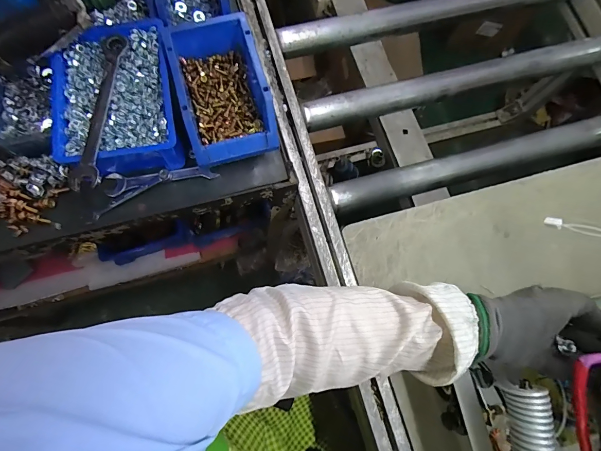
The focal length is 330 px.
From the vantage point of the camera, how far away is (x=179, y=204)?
454 mm

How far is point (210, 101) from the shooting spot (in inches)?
18.70

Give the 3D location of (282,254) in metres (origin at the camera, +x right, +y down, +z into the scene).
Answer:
(-0.058, 0.090, 1.006)

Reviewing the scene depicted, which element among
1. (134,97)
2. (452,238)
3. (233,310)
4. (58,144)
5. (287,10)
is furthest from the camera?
(287,10)

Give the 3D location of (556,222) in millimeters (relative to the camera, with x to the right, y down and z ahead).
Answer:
(259, -2, 359)

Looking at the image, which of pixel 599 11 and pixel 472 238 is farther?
pixel 599 11

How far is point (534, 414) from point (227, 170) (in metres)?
0.42

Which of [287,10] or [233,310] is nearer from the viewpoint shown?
[233,310]

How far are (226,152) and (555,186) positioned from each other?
0.48 meters

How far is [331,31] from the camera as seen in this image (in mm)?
586

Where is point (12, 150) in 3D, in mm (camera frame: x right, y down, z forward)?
(-365, -95, 402)

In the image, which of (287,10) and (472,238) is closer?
(472,238)

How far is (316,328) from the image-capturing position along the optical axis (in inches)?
11.25

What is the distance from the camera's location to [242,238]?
835 mm

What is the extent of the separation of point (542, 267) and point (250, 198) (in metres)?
0.42

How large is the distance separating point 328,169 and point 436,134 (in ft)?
0.98

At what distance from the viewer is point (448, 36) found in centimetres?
136.9

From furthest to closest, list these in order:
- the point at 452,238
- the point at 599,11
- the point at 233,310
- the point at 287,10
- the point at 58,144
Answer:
the point at 287,10 → the point at 599,11 → the point at 452,238 → the point at 58,144 → the point at 233,310

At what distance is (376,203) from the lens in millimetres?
518

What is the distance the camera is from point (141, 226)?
2.291ft

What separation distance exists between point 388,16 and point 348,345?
570 mm

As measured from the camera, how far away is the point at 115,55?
1.455 feet
